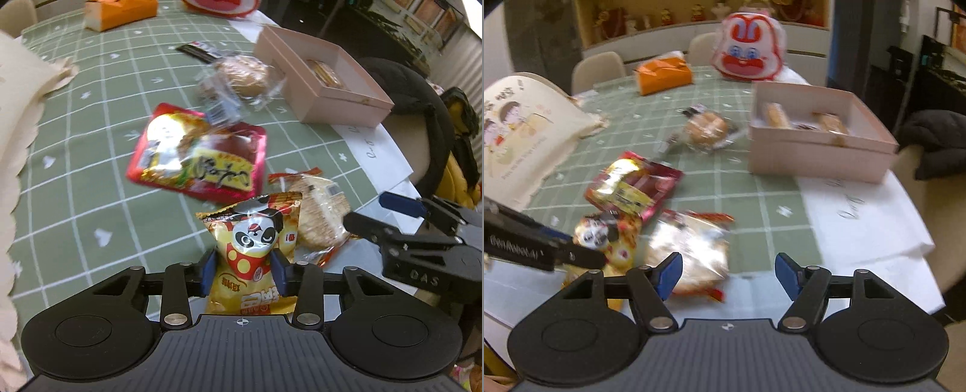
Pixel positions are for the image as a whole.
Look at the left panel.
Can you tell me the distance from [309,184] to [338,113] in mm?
162

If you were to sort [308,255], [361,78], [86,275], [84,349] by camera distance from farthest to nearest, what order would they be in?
[361,78], [308,255], [86,275], [84,349]

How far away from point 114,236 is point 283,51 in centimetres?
33.4

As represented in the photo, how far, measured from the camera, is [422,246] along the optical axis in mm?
118

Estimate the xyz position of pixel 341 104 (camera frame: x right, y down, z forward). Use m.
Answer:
(0.145, -0.136, 0.282)

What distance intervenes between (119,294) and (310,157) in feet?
0.825

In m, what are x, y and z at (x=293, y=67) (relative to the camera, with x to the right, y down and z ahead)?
(0.075, -0.191, 0.281)

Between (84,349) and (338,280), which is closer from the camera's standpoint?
(84,349)

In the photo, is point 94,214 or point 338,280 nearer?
point 338,280

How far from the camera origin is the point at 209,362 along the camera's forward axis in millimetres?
44

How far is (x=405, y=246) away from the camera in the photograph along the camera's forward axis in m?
0.127

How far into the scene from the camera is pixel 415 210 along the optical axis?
0.185 meters

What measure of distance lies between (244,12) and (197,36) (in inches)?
7.95

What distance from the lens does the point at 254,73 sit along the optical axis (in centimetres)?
26.3

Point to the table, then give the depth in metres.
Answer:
(91,169), 0.180 metres

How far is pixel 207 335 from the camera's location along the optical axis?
54mm

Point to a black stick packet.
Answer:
(197, 51)

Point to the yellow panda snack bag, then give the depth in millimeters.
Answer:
[256,241], 145 millimeters

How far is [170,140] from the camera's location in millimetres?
208

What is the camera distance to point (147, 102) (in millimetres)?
237
